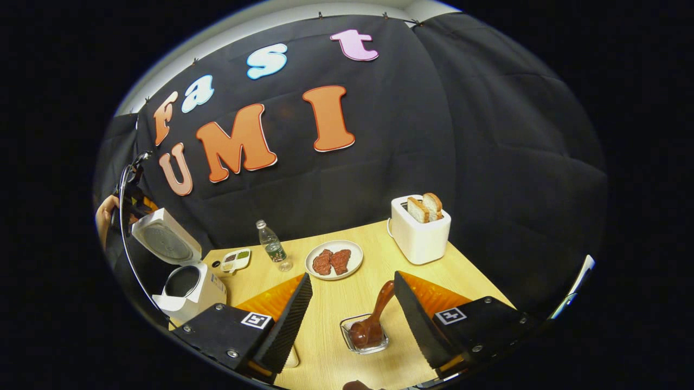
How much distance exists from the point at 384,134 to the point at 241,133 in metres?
0.60

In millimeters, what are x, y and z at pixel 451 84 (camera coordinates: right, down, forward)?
(478, -597, 521)

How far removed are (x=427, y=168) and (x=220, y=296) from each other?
3.343 ft

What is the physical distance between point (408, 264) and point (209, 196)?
3.025 feet

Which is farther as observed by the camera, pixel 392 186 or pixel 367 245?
pixel 392 186

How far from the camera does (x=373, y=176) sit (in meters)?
0.73

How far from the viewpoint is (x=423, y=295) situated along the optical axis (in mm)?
93

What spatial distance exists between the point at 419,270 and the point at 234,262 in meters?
0.74

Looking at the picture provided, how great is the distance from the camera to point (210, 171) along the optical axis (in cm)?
60.9

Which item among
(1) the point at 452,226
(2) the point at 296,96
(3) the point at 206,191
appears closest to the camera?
(2) the point at 296,96

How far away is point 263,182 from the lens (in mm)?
676

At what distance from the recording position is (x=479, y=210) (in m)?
0.64

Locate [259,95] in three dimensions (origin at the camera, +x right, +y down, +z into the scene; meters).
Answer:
(-0.360, -0.480, 0.518)

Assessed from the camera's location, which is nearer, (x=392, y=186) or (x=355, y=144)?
(x=355, y=144)

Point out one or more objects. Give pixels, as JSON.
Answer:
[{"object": "wooden spoon", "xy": [374, 319]}]

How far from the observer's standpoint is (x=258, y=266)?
59.3 centimetres

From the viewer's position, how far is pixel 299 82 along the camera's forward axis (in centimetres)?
52.8

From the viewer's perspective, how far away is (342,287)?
0.44 m
